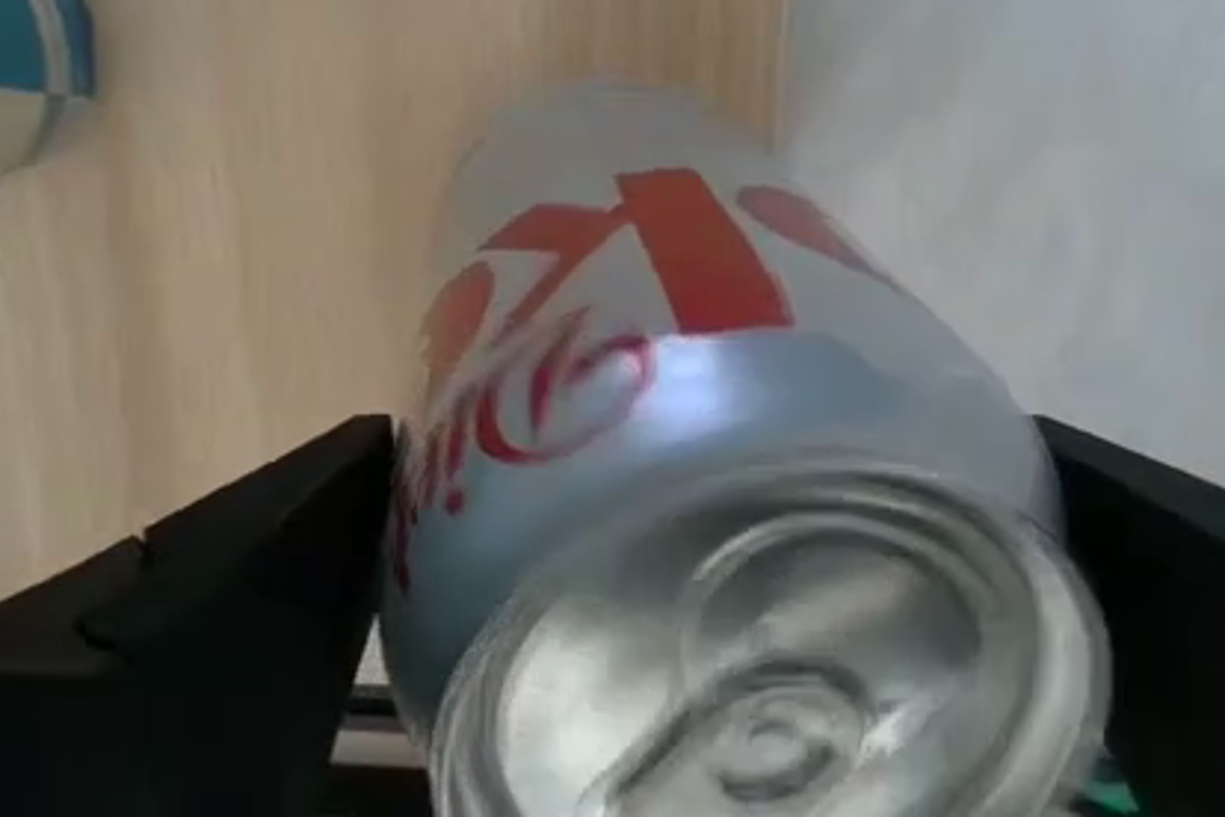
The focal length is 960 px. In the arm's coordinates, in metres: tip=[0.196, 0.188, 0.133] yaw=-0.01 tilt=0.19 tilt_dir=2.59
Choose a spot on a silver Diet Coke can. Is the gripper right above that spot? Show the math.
Silver Diet Coke can: pixel (711, 463)
Going straight down, the gripper lands at: (704, 464)
Gap right in the picture ~ 0.003 m
Gap up in the picture ~ 0.016 m
Picture right, in the arm's axes = (cos(yaw), sin(yaw)) = (cos(-0.01), sin(-0.01)) = (1.000, -0.010)
Picture up, in the arm's axes = (-sin(yaw), cos(yaw)) = (0.010, 1.000)
Move = gap right * picture right + gap up * picture up = 0.003 * (1.000, -0.010) + 0.016 * (0.010, 1.000) = (0.003, 0.016) m
Target = tip + move = (0.196, 0.188) + (0.003, 0.016) = (0.199, 0.204) m
Length of the move = sqrt(0.003**2 + 0.016**2) = 0.016 m
Lined up (within 0.02 m)? 0.016 < 0.02, so yes
